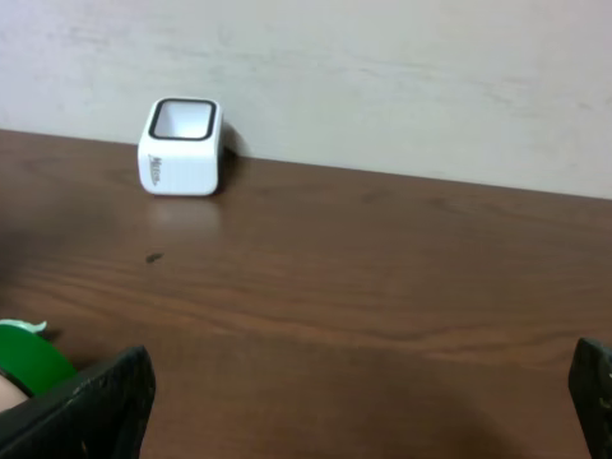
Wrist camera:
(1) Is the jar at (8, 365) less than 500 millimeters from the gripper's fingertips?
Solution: yes
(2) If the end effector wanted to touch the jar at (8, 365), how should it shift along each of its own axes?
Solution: left by 175 millimeters, down by 77 millimeters, forward by 86 millimeters
